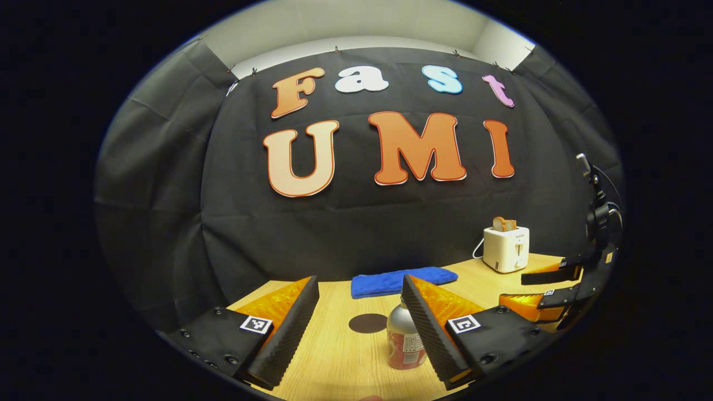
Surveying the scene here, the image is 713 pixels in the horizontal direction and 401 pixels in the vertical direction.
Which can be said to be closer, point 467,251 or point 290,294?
point 290,294

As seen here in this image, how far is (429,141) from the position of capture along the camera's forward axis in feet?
1.995

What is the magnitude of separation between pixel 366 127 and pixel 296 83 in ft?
1.497

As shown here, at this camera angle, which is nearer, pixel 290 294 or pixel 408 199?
pixel 290 294

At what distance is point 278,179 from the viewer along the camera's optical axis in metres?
0.622

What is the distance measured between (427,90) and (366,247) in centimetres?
82.8

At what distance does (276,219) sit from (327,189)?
235 millimetres

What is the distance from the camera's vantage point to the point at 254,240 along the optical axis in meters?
0.620

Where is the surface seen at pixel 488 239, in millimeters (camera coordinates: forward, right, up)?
(545, 519, -157)

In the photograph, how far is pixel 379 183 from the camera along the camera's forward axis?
0.616 m

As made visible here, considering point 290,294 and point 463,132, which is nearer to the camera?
point 290,294

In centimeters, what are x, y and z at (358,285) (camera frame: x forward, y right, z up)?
(55.6, 0.9, -31.8)

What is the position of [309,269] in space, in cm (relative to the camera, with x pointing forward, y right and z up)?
(63.0, -17.7, -28.3)

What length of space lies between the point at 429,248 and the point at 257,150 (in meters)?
0.826

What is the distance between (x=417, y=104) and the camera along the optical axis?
0.619 meters

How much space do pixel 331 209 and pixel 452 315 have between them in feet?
1.890

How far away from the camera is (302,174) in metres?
0.631

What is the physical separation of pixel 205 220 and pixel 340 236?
2.071ft

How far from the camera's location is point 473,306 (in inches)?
2.92

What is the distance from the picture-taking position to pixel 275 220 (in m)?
0.624

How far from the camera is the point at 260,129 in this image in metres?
0.635
